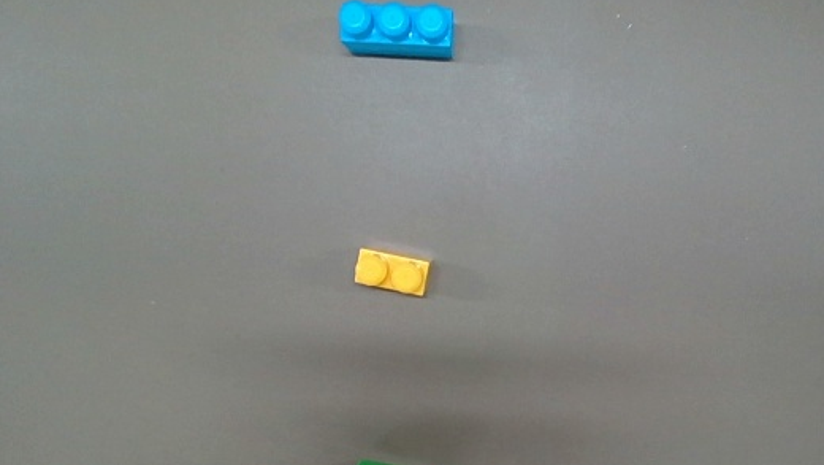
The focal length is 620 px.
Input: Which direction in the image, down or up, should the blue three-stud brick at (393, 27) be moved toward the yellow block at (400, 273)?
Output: down
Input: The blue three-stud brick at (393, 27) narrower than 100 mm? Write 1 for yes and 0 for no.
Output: 1
